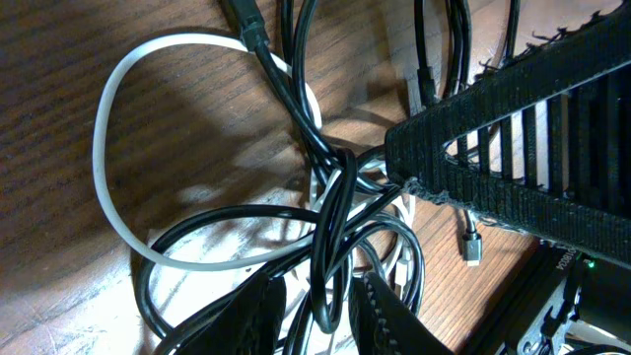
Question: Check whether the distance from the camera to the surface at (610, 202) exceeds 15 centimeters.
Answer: no

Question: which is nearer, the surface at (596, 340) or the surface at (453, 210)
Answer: surface at (453, 210)

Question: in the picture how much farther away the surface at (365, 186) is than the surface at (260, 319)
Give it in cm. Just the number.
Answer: 5.6

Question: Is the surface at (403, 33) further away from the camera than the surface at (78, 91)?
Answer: yes

